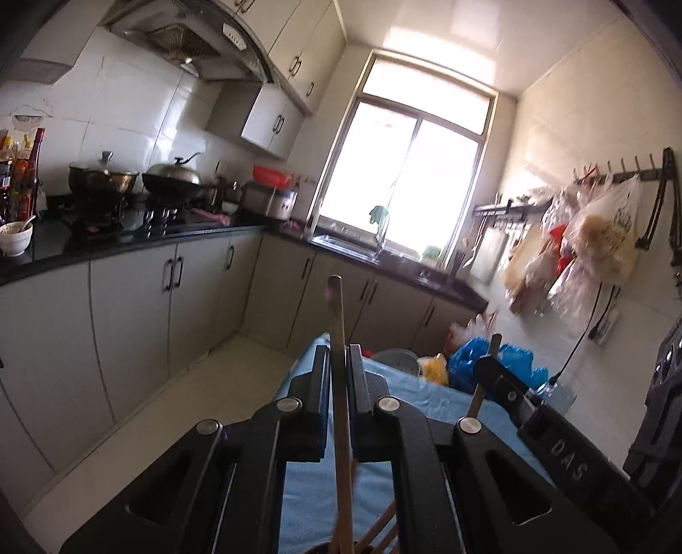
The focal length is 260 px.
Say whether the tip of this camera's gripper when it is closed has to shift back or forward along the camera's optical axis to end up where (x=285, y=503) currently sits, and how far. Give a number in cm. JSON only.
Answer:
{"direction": "forward", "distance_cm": 8.5}

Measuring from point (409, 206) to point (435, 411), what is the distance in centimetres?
175.6

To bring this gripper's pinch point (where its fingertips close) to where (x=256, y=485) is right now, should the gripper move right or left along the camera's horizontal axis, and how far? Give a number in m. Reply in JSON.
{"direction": "left", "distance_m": 0.020}

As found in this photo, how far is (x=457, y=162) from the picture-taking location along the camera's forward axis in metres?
1.805

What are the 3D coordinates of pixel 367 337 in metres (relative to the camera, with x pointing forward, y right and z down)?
(1.576, 0.173, 0.322)

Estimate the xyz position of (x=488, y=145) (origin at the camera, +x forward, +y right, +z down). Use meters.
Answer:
(1.639, 1.203, -1.118)

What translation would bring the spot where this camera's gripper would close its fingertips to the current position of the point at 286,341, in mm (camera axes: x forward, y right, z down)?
(1560, -350, 346)

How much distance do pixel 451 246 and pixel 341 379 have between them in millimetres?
2017

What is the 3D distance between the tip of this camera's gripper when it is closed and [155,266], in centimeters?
87.9

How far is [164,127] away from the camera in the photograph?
3.107 feet

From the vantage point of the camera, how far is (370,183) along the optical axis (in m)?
1.986

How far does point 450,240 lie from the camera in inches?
75.67

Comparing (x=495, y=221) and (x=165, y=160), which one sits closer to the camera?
(x=165, y=160)

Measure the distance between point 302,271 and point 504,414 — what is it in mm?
1288

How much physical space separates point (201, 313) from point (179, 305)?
209 mm

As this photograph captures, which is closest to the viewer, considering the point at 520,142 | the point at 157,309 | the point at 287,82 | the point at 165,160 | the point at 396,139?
the point at 157,309

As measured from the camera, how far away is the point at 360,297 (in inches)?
60.12

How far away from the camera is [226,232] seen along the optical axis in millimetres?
1121

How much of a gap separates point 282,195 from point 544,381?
1599 mm

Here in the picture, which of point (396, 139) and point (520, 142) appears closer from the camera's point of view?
point (520, 142)

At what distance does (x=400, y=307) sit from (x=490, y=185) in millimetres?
1254

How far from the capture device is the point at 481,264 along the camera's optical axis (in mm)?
1606

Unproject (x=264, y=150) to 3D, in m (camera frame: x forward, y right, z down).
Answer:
(1.595, -0.516, -0.930)

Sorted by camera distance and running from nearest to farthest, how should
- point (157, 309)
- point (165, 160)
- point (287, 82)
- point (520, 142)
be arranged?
1. point (157, 309)
2. point (165, 160)
3. point (287, 82)
4. point (520, 142)

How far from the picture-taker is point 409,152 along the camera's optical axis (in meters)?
1.860

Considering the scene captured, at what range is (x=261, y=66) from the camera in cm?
83.4

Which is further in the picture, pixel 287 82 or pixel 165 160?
pixel 287 82
